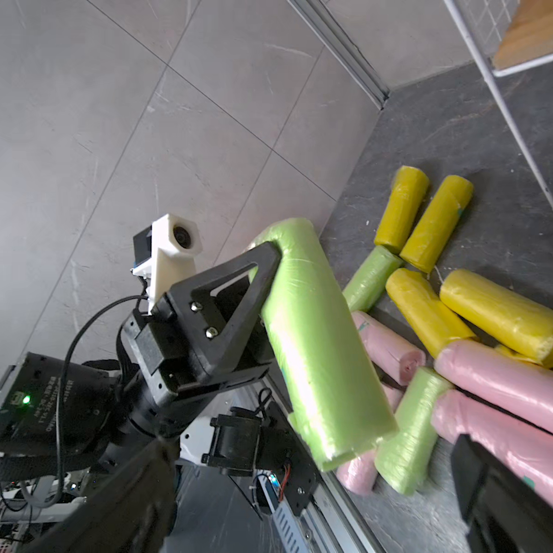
the yellow roll at (429, 237), width
No need to be exact. Spell it out.

Five centimetres

Tell me the distance from the camera to the yellow roll at (429, 237). No need to be exact. Spell it out.

Forty-five centimetres

What distance is the lime green crinkly plastic roll at (343, 419) from the camera at? No need to be exact. Spell it out.

Fourteen centimetres

